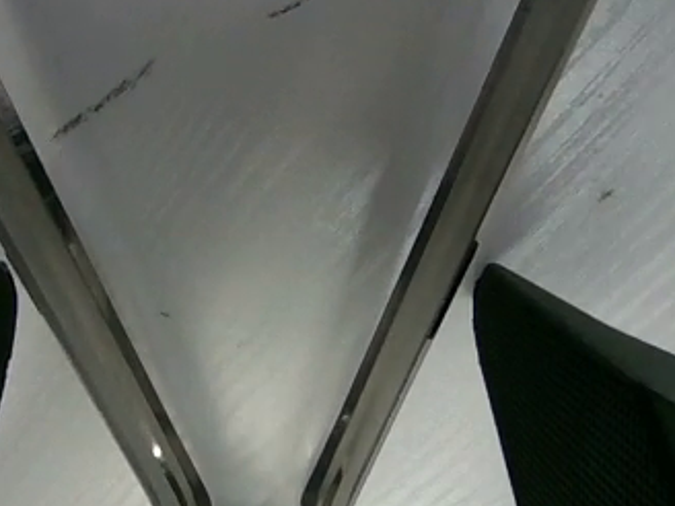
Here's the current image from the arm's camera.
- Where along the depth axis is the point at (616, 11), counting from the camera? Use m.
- ~0.124 meters
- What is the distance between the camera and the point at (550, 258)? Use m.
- ~0.153 meters
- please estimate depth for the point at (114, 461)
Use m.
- ~0.185 meters
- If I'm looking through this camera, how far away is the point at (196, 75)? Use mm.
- ~128 millimeters
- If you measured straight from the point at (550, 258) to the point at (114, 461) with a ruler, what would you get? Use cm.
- ~10.7 centimeters
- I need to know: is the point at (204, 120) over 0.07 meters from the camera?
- Yes
